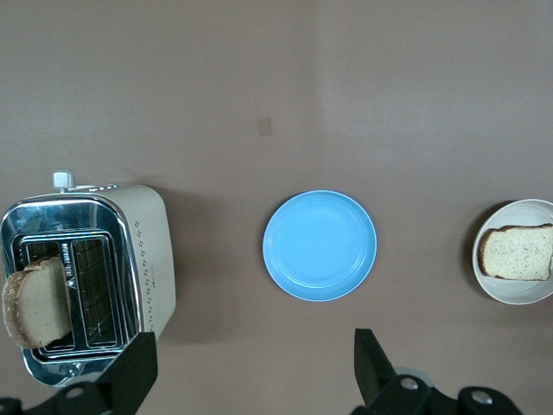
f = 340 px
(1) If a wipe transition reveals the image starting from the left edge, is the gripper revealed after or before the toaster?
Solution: After
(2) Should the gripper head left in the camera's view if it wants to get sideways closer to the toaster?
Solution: Yes
